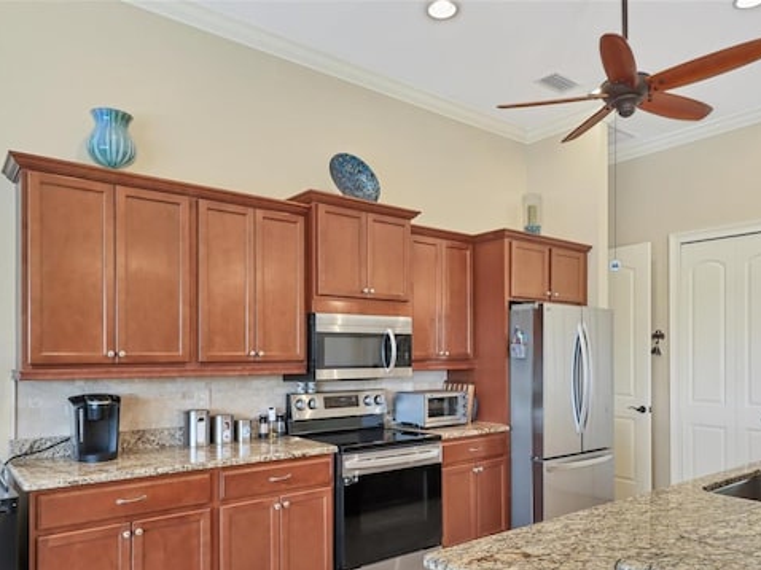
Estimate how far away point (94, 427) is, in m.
2.799
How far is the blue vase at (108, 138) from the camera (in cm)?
296.9
